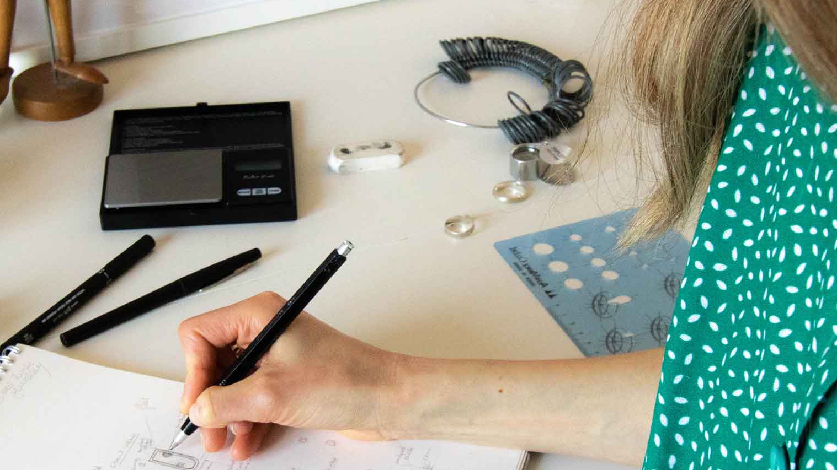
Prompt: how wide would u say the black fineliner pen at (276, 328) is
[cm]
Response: 0.9

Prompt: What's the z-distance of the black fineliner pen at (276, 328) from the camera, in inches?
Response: 35.7

